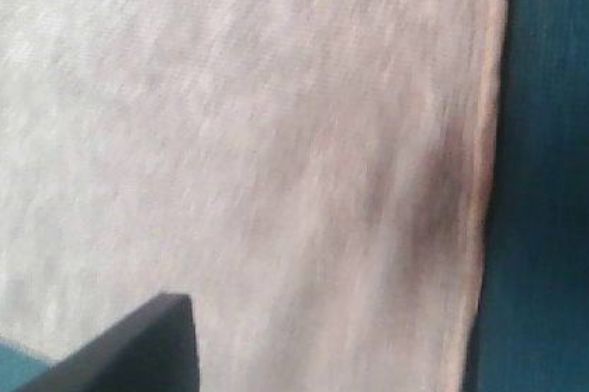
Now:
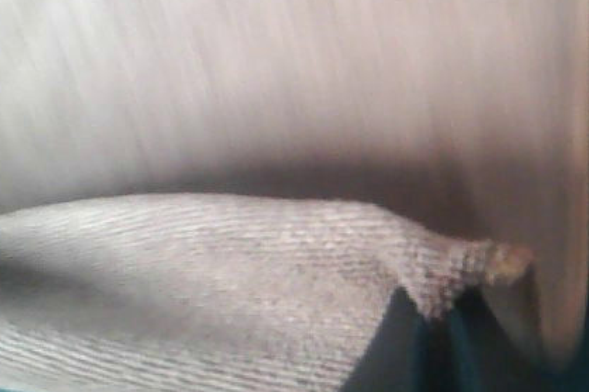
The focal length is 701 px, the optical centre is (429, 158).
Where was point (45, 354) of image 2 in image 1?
out of view
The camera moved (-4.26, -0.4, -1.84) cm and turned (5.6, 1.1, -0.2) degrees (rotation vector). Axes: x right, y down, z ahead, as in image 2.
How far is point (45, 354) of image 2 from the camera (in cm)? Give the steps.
In image 1: out of view, so can't triangulate
Depth ≈ 18.1 cm
